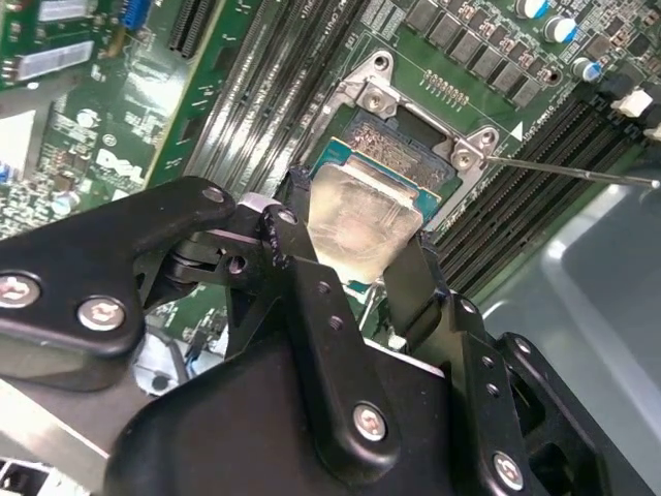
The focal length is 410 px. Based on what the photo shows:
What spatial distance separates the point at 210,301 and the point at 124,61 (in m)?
0.124

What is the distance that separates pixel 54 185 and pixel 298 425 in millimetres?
184

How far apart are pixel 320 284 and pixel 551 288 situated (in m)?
0.149

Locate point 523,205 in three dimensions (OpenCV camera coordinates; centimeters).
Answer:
(9.0, -1.9, 18.9)

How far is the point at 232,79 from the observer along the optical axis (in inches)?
6.30

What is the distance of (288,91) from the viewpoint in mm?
163

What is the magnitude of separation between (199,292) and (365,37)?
0.496 feet

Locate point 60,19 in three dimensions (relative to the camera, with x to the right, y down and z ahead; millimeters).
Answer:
(-71, -60, 108)

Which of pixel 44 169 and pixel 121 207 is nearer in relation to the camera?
pixel 121 207

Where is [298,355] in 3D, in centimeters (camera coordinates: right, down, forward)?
(-0.5, 2.0, 7.4)

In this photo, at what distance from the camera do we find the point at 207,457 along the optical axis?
0.053 metres

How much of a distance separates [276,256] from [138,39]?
0.381ft

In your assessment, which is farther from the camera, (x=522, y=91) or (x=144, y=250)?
(x=522, y=91)

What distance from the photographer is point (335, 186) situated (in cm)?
13.9

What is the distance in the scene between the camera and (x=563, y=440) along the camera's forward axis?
90mm

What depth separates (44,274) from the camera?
61 mm

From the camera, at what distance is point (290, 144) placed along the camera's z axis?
0.577 feet

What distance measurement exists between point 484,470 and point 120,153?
18.2 cm

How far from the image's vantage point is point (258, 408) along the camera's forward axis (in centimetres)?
6.3

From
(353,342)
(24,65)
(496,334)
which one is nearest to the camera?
(353,342)

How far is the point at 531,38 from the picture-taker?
0.153 m

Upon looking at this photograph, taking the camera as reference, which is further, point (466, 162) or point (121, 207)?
point (466, 162)

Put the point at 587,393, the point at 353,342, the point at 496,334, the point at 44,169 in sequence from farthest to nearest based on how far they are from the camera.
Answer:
the point at 496,334, the point at 44,169, the point at 587,393, the point at 353,342
